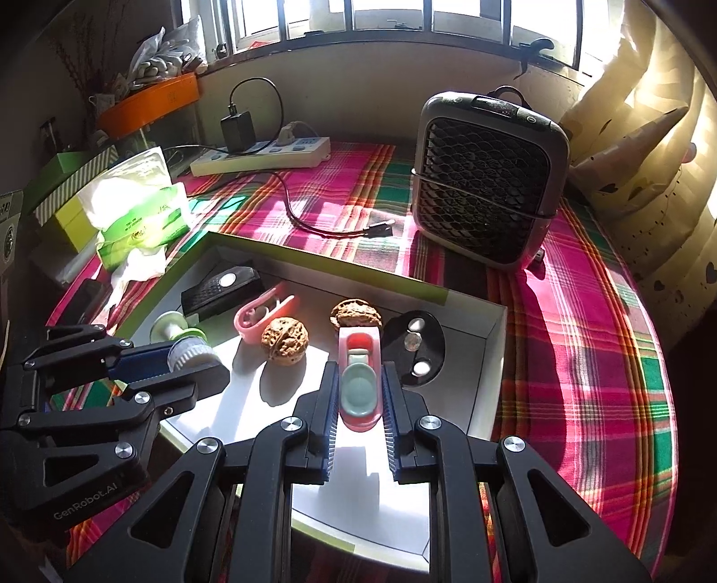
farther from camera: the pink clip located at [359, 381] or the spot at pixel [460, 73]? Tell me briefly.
Probably the spot at pixel [460, 73].
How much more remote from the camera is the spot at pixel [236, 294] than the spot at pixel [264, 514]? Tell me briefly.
About 5.6 inches.
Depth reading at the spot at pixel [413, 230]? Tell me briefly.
Somewhere near 9.8 inches.
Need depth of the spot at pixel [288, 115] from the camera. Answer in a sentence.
I'd estimate 18.2 inches.
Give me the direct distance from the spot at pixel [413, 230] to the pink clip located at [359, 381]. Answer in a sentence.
I get 7.1 inches.
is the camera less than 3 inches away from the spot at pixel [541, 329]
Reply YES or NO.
NO
